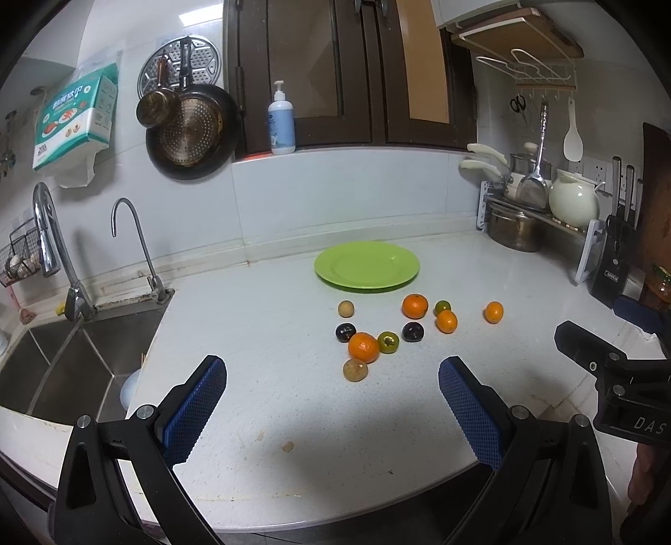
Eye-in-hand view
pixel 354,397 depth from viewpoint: 270 mm
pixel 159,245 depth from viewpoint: 537 mm
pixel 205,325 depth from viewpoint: 398 mm
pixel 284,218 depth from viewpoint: 597 mm
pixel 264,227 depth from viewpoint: 595 mm
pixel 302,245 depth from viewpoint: 627 mm
